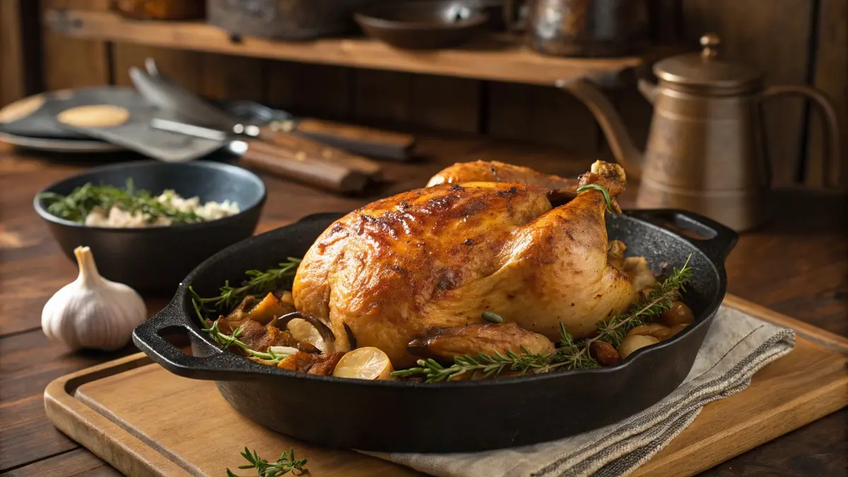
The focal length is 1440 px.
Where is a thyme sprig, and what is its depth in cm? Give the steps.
Location: (567, 342)
Edges: (394, 375), (690, 275)
Span in pixels = sqrt((690 - 394)**2 + (375 - 275)**2) = 312 px
True span ~ 18.1 cm
Distance = focal length * true span / span in pixels = 1440 * 18.1 / 312 = 83.5 cm
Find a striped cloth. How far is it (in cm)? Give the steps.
Location: (642, 429)
Edges: (367, 452), (791, 344)
Span in pixels = sqrt((791 - 367)**2 + (452 - 344)**2) = 438 px
True span ~ 25.3 cm
Distance = focal length * true span / span in pixels = 1440 * 25.3 / 438 = 83.2 cm
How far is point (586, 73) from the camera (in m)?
1.257
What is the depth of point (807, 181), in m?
1.362
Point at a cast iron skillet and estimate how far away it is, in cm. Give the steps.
Location: (446, 401)
Edges: (153, 359), (704, 333)
Span in pixels = sqrt((704 - 153)**2 + (359 - 333)**2) = 552 px
True span ~ 31.0 cm
Distance = focal length * true span / span in pixels = 1440 * 31.0 / 552 = 80.9 cm
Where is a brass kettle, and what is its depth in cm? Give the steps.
Location: (702, 136)
Edges: (557, 85), (837, 159)
Span in pixels = sqrt((837 - 557)**2 + (159 - 85)**2) = 290 px
True span ~ 23.5 cm
Distance = focal length * true span / span in pixels = 1440 * 23.5 / 290 = 116.7 cm
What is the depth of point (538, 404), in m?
0.795
